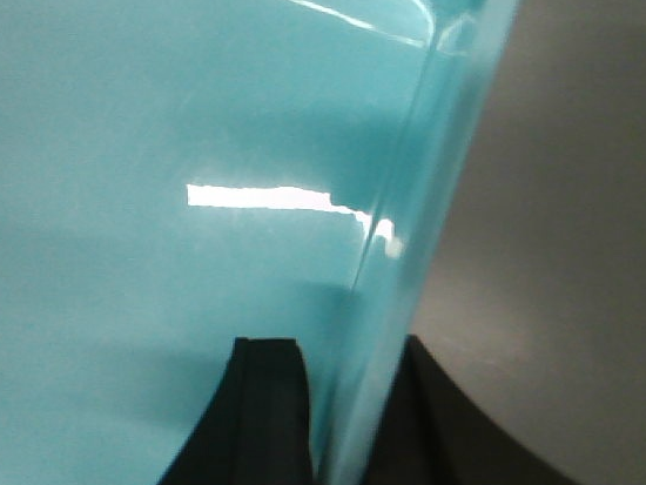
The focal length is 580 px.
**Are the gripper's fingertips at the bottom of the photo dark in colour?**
Yes, both fingertips are black or nearly black.

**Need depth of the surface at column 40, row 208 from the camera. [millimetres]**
The surface at column 40, row 208 sits about 169 mm away.

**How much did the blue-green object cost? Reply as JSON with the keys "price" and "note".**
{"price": null, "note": "The photo can't show what it cost."}

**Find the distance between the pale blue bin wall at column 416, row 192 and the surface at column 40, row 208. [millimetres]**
They're about 112 mm apart.

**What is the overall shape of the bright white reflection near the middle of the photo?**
A thin, uneven streak

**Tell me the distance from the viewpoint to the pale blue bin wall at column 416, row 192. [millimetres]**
Close to 180 mm.

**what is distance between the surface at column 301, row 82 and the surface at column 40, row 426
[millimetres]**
Estimated: 129 mm.

